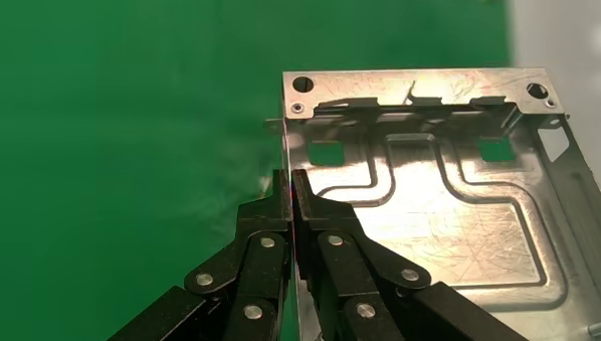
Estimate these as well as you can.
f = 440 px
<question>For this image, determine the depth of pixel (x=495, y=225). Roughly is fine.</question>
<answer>0.19 metres</answer>
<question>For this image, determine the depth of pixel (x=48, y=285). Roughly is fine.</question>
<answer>0.28 metres</answer>
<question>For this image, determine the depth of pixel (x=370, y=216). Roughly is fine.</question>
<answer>0.19 metres</answer>
